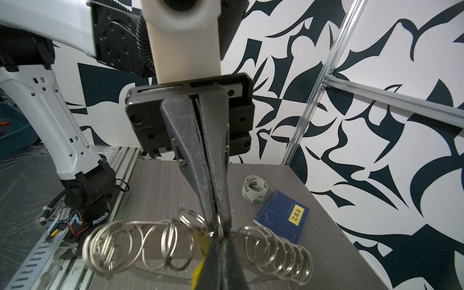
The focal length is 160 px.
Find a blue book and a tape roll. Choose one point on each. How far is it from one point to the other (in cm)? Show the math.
Blue book: at (282, 214), depth: about 53.9 cm
Tape roll: at (258, 192), depth: about 56.0 cm
Offset in the image plane: about 9.9 cm
Depth offset = 56.0 - 53.9 = 2.1 cm
Total distance = sqrt(offset in the image plane^2 + depth offset^2) = sqrt(9.9^2 + 2.1^2) = 10.1 cm
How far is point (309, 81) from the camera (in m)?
0.702
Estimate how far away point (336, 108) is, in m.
0.643
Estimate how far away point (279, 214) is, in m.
0.537
